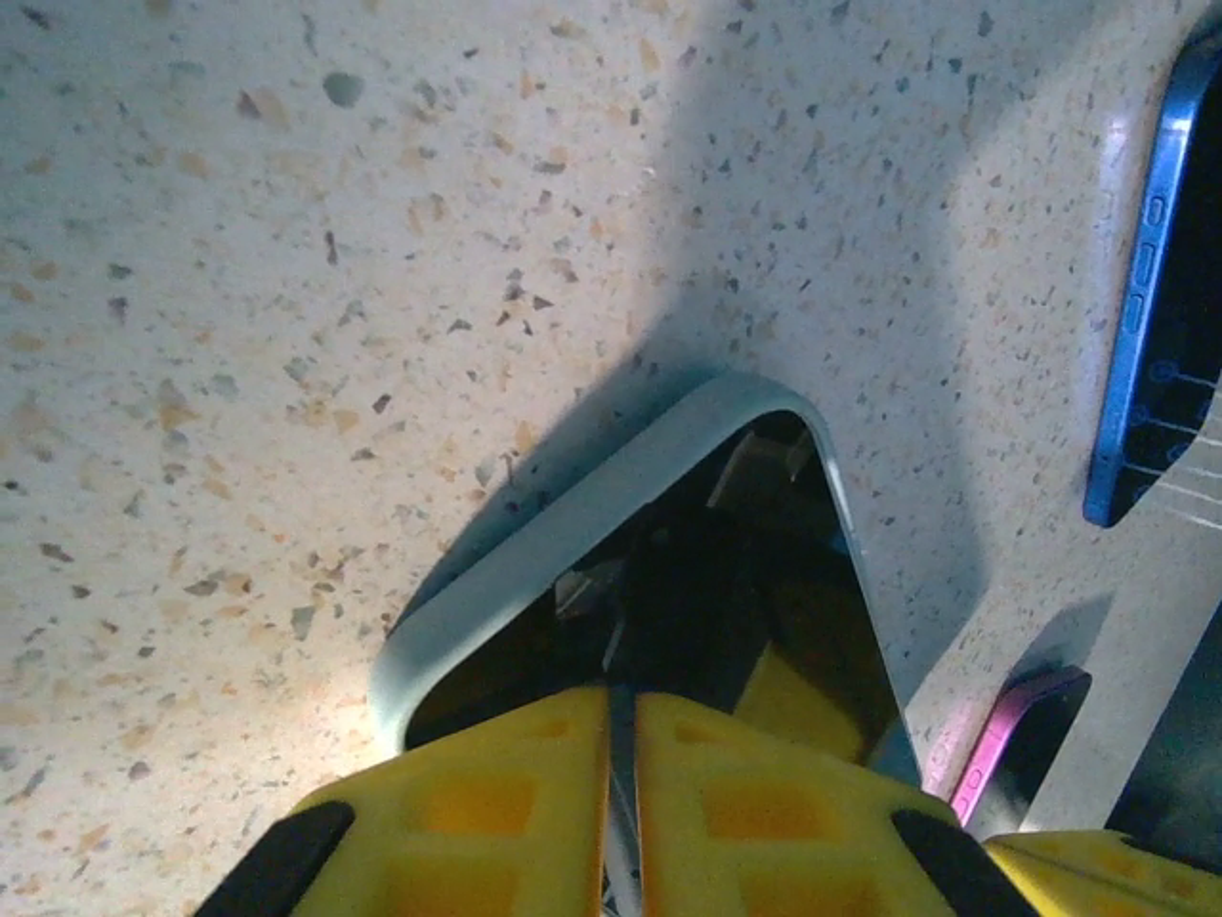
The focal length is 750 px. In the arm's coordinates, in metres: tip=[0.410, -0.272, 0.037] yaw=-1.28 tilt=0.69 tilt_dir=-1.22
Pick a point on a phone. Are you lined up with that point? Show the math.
Phone: pixel (1169, 329)
Where the gripper would land if lowered vertically: (564, 678)
Error right in the image ≈ 0.205 m
Error up in the image ≈ 0.016 m
Image right, in the arm's axes = (cos(yaw), sin(yaw)) = (cos(-1.28), sin(-1.28)) = (0.287, -0.958)
Image up, in the arm's axes = (-sin(yaw), cos(yaw)) = (0.958, 0.287)
Move = error right × image right + error up × image up = 0.205 × (0.287, -0.958) + 0.016 × (0.958, 0.287) = (0.074, -0.192) m
New position = tip + move = (0.410, -0.272) + (0.074, -0.192) = (0.484, -0.464) m
Length of the move = √(0.074² + (-0.192)²) = 0.206 m
Lined up (within 0.02 m)? 0.206 ≥ 0.02, so no
